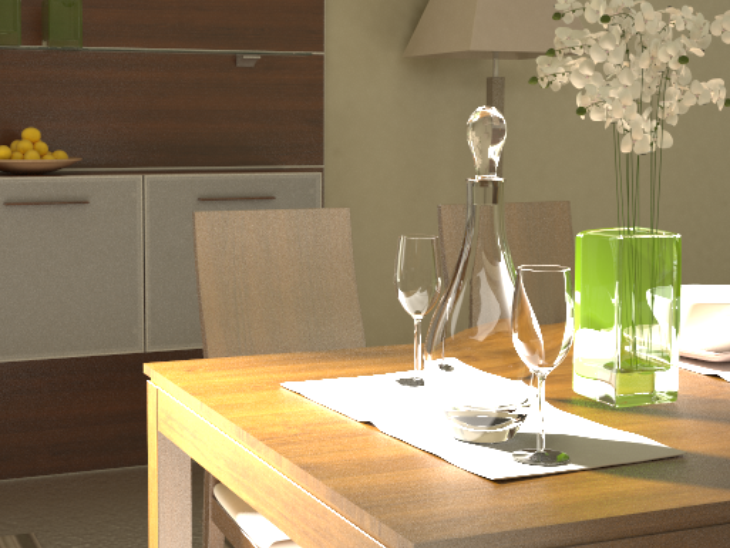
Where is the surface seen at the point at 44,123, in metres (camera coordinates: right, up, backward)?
(-1.06, 0.50, -4.12)

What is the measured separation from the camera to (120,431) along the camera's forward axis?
435 cm

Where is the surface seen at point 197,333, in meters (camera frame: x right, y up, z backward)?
(-0.54, -0.19, -4.07)

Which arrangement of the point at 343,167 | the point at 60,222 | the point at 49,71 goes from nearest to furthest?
the point at 60,222
the point at 49,71
the point at 343,167

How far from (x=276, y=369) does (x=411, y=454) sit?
569mm

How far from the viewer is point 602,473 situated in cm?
152

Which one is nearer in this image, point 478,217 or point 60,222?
point 478,217

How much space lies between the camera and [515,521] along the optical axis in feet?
4.36

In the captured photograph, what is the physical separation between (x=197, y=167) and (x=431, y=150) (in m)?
0.95

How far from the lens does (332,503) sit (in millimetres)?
1432

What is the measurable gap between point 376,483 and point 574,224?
3.77m

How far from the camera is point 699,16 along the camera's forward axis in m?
1.80

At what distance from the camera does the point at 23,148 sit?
12.6 ft

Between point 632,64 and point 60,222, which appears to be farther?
point 60,222

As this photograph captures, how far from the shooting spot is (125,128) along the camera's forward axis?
13.9 ft

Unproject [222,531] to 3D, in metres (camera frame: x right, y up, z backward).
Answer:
(-0.28, -0.51, -2.51)

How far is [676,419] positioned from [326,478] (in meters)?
0.58

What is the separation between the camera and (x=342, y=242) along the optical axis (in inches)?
108

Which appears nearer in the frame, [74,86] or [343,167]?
[74,86]

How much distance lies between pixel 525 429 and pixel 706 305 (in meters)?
0.60

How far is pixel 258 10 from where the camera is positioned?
14.4 ft

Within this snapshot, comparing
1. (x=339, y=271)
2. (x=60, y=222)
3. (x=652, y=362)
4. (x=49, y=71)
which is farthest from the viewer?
(x=49, y=71)

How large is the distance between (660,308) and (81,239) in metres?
2.40
